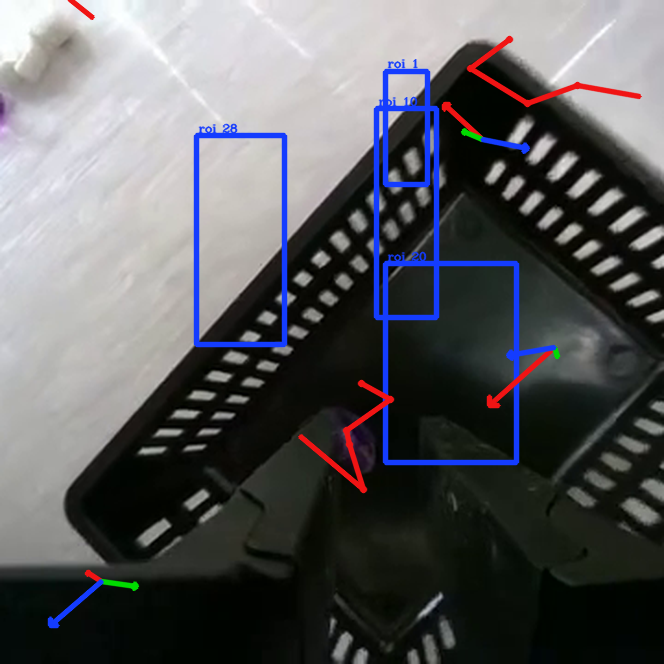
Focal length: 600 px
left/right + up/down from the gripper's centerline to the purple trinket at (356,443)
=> 0.1cm to the left and 3.9cm down.
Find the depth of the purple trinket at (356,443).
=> Maybe 18.6cm.
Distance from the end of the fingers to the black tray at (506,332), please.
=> Roughly 9.0cm.
